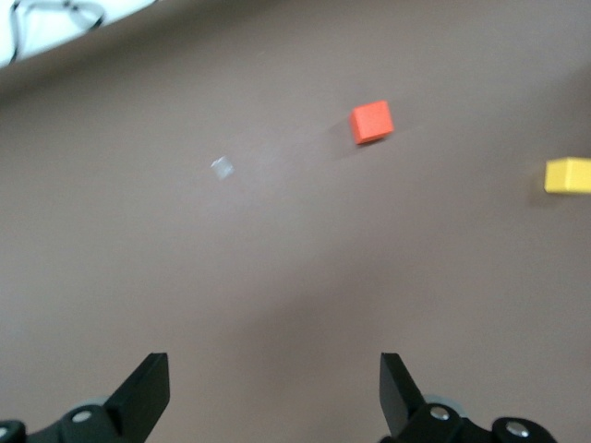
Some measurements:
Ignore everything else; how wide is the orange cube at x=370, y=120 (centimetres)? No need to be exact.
6 cm

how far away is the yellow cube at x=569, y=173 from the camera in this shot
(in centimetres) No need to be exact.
56 cm

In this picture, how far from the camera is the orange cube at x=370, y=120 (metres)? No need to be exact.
0.55 m

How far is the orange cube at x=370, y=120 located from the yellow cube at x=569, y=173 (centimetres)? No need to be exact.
33 cm

